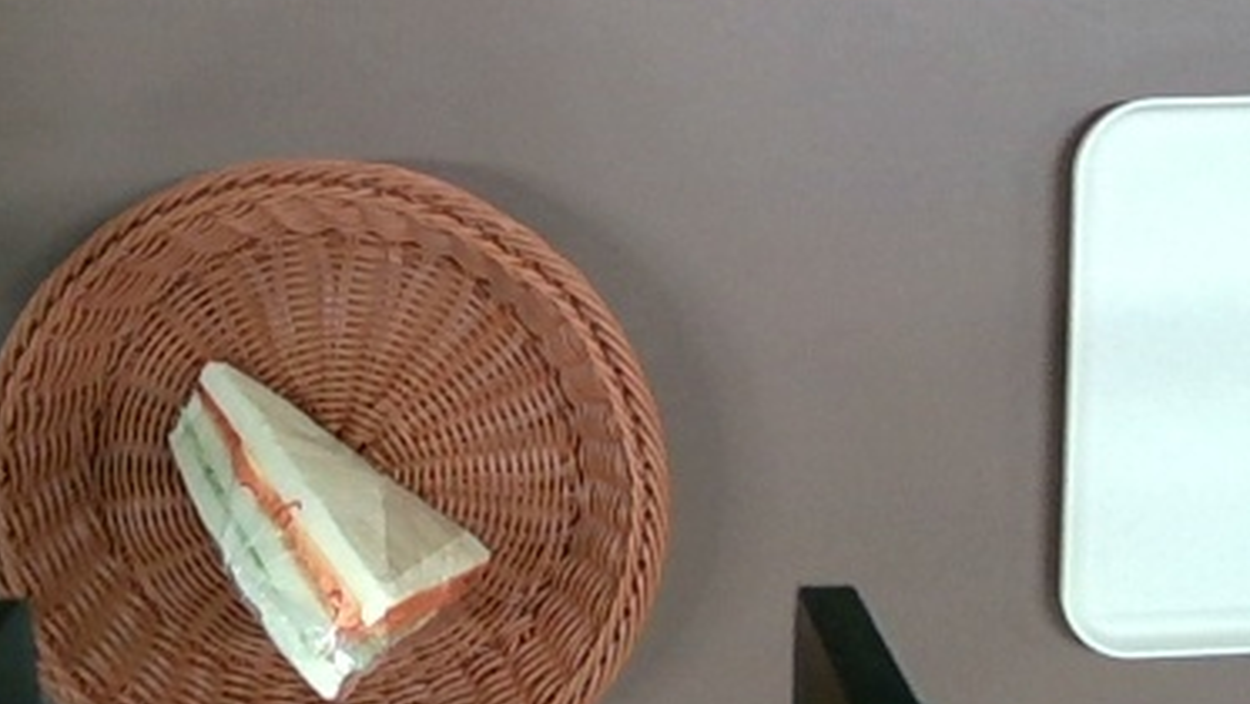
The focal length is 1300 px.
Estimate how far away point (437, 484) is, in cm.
58.7
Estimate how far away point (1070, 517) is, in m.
0.610
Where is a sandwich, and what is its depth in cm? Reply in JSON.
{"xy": [316, 528], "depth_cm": 50.0}
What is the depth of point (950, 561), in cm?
61.4
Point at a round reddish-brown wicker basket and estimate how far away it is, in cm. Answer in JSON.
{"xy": [541, 360], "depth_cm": 58.0}
